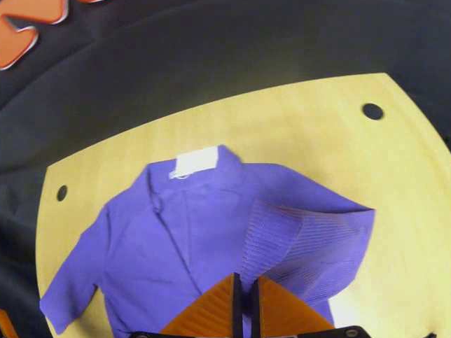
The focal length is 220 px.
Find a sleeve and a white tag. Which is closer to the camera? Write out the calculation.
Sleeve: at (66, 297), depth ≈ 33.6 cm
White tag: at (197, 161), depth ≈ 43.6 cm
Comparison: 33.6 < 43.6
Closer: sleeve
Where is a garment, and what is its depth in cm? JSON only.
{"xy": [163, 225], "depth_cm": 38.2}
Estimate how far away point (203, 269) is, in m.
0.333
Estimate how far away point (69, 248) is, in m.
0.425
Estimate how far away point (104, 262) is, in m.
0.362
